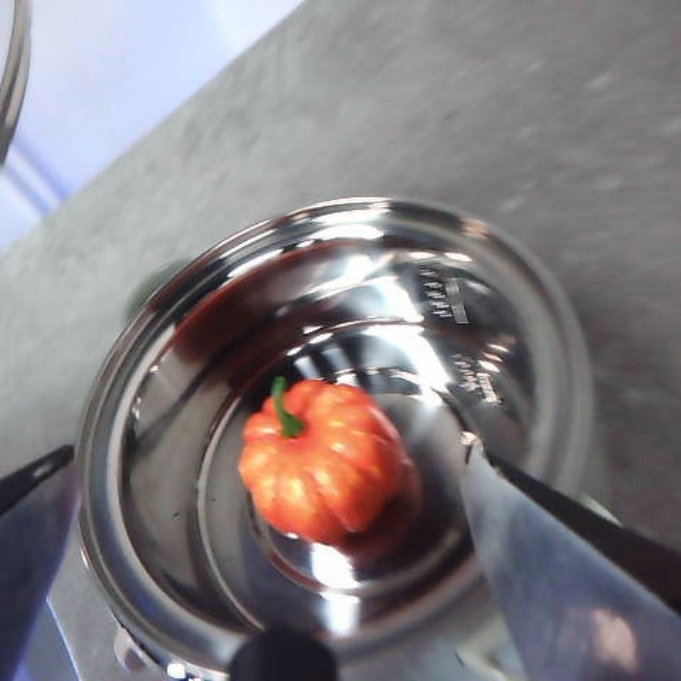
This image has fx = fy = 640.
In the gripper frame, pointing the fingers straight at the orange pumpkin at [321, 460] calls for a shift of 2 centimeters right and 9 centimeters down.
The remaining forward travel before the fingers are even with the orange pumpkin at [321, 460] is 14 centimeters.
